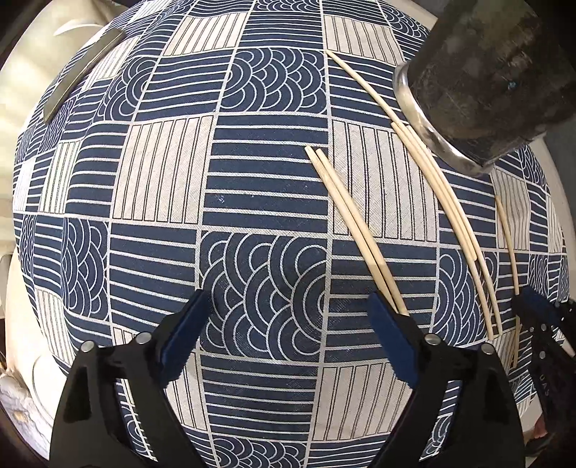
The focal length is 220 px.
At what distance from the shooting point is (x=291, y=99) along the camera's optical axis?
119 millimetres

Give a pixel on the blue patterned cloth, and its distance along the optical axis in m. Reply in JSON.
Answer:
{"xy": [252, 180], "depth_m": 0.117}

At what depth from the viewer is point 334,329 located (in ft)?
0.37

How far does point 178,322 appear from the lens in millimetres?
77

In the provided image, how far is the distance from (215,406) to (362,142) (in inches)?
7.67

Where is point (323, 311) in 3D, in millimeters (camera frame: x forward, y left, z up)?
(113, -20, -41)

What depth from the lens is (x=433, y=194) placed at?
117 millimetres

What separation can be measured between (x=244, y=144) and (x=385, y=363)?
6.22 inches

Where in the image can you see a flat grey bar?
(79, 68)

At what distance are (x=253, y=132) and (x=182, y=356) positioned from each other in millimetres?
119

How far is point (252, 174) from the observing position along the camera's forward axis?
0.383 feet

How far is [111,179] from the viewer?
116 millimetres

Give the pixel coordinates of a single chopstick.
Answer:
[506, 234]

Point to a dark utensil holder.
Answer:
[479, 72]

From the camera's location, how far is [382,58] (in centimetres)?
12.3

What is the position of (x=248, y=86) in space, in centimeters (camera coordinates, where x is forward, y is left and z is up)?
(12.0, 2.5, 9.7)

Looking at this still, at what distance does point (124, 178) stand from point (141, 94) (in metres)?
0.07

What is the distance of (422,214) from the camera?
11.6 cm
